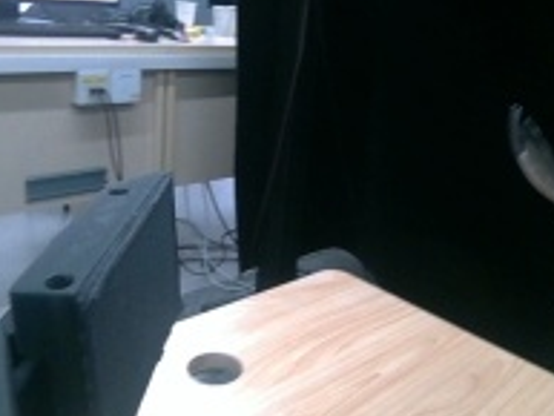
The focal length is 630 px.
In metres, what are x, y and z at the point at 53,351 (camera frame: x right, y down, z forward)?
(-0.025, 0.016, 0.071)

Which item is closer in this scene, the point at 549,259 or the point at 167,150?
the point at 549,259

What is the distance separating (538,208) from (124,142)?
1040 millimetres

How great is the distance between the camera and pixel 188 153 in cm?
180.4

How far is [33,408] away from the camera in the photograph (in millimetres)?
70

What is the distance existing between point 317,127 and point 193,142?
0.39 metres

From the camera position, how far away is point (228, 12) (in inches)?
82.28

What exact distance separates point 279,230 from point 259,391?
112.4 cm

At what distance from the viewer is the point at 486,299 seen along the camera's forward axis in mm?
1446

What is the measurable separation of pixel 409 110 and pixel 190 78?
61.2cm

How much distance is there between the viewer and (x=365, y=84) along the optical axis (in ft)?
5.28

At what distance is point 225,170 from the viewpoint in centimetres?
191.1

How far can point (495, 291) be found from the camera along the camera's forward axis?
4.664 feet

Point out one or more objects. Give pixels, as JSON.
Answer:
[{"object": "spork", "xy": [535, 159]}]

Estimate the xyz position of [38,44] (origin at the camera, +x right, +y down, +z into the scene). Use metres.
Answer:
(-0.566, -0.391, 1.493)

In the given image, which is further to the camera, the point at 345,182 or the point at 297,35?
the point at 345,182

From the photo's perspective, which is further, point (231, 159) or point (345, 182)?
point (231, 159)

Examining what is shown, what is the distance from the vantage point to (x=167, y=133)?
1738 millimetres
